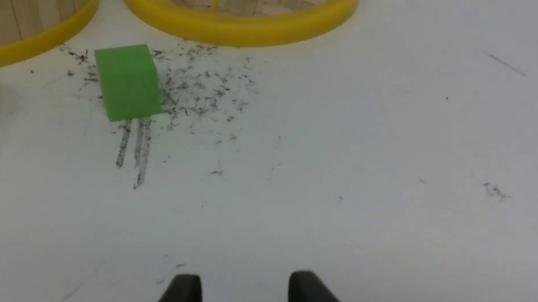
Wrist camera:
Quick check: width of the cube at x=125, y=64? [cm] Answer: 3.6
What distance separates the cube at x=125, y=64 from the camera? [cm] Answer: 33.0
